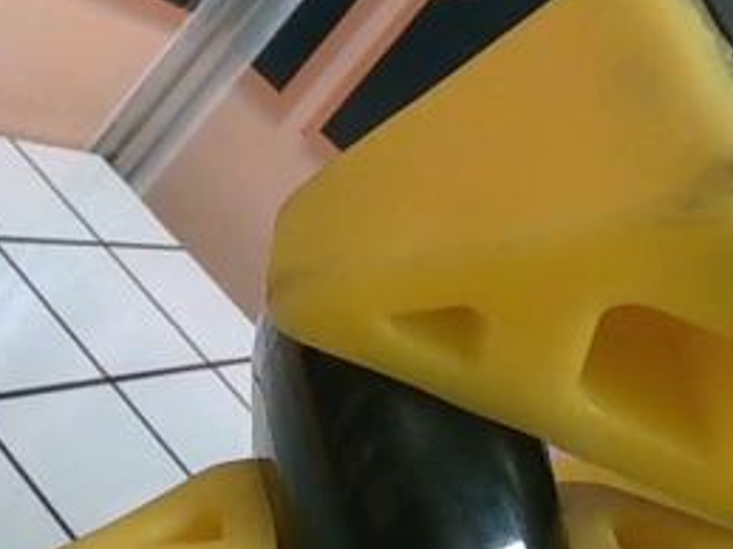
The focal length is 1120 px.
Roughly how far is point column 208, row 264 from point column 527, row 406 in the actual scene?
78.0 centimetres.
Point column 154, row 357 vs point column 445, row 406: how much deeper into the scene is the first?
52.4 centimetres.
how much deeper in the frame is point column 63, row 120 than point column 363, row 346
70.8 centimetres.
